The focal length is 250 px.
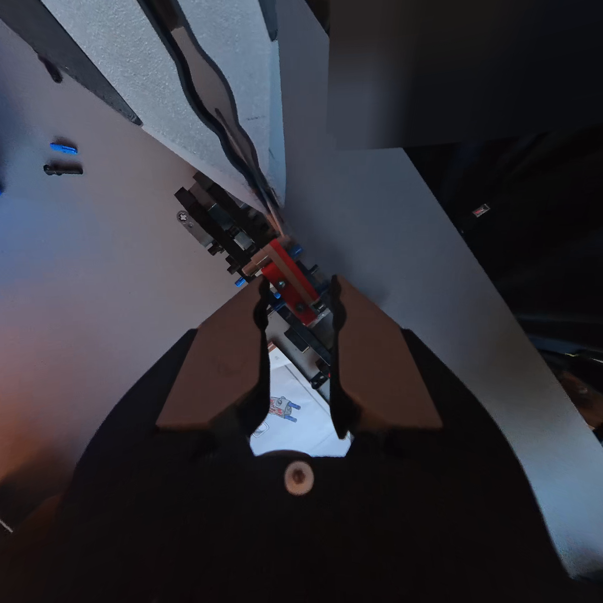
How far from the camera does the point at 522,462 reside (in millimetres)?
248

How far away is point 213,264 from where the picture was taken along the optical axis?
0.704 feet

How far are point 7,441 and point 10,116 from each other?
0.867 feet

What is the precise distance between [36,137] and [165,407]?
10.49 inches

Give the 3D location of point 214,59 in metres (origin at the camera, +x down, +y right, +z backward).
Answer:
(-0.085, -0.031, -0.089)

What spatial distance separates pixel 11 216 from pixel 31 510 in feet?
0.83

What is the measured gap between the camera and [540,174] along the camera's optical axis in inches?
9.06

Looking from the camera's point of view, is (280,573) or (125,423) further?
(125,423)

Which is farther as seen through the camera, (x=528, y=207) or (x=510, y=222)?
(x=510, y=222)

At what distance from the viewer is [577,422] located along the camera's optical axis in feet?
0.81

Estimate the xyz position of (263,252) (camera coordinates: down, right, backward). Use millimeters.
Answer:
(-24, -19, -128)

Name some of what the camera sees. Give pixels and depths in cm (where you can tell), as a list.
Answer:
- band (290, 274)
- loose blue pin (63, 148): 19.5 cm
- red beam (301, 305): 13.3 cm

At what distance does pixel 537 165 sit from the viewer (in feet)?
0.75

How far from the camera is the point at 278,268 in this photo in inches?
5.06

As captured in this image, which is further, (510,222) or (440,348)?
(510,222)

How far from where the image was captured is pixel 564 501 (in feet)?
0.83

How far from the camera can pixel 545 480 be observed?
251mm
